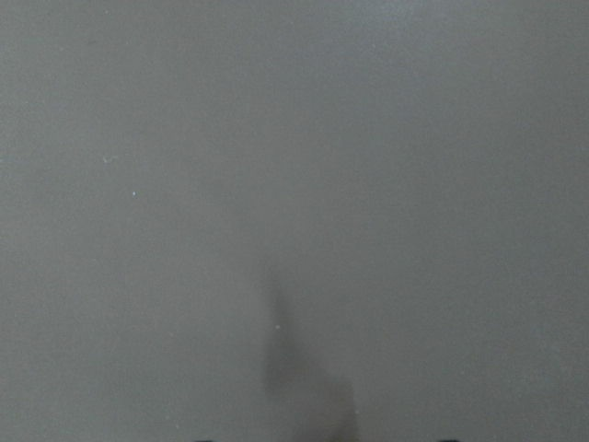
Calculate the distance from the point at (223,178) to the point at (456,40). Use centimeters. 12.8 cm
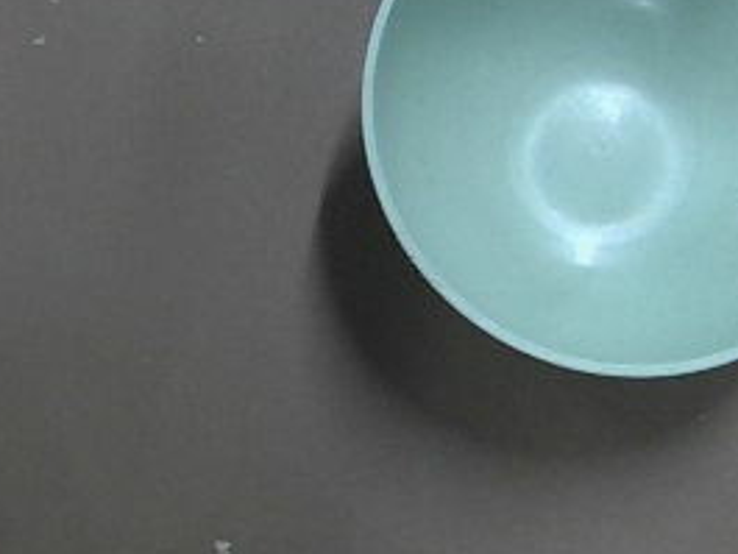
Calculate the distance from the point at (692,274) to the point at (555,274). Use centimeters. 3.7 cm
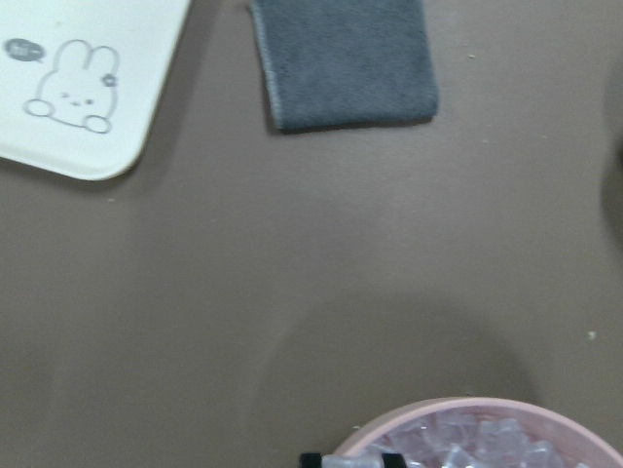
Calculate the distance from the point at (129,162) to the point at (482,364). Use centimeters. 28.1 cm
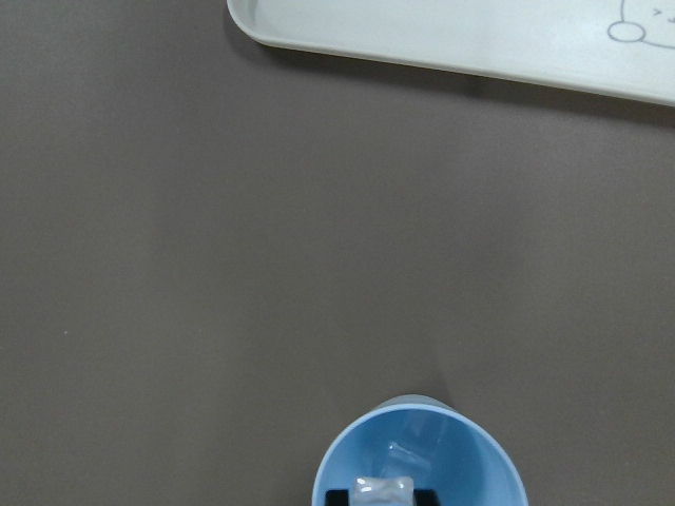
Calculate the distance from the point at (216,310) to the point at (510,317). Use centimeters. 16.1 cm
